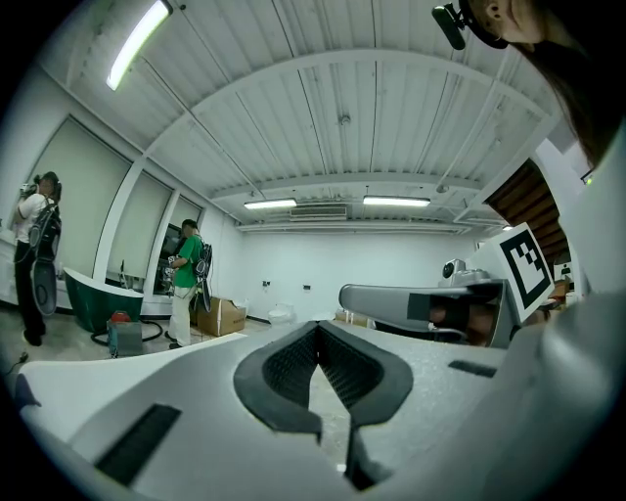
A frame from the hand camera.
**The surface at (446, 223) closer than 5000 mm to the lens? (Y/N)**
Y

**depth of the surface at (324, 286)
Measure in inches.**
Roughly 140.9 in from the viewpoint.

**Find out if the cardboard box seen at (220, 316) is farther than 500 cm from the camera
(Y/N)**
N

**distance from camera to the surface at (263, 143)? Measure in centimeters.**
The camera is 181.7 cm from the surface at (263, 143).

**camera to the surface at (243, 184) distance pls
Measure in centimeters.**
Maybe 277.0 cm.

